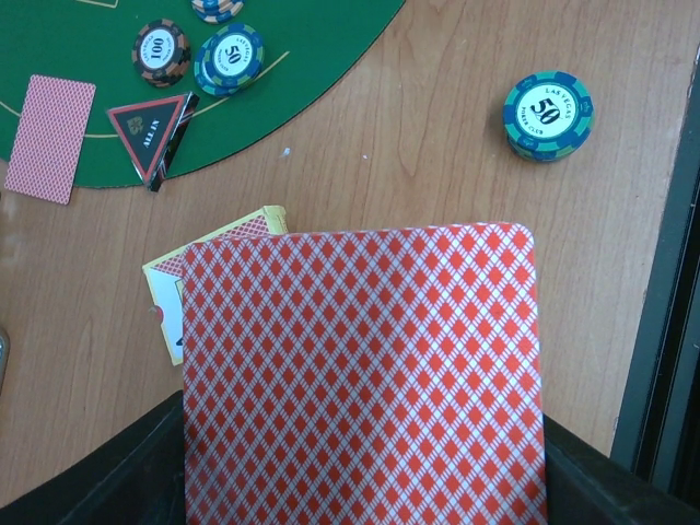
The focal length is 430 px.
As far as I can tell, pixel <381, 504> is 7.1 centimetres from the camera.
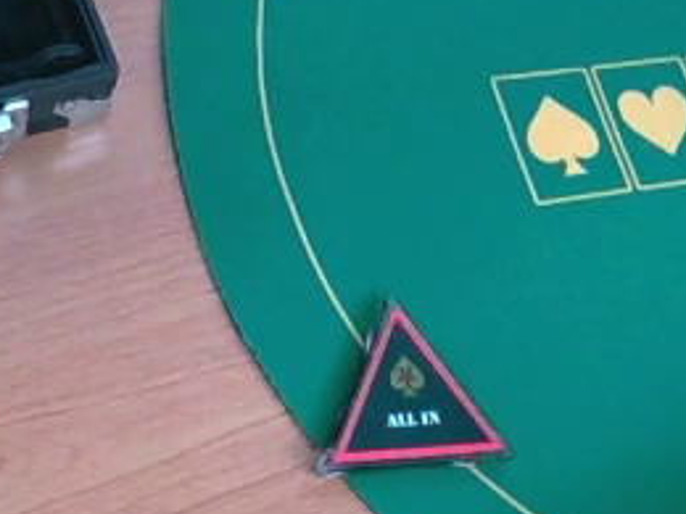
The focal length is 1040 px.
As far as I can tell, pixel <505, 346> is 38.0 centimetres from the camera.
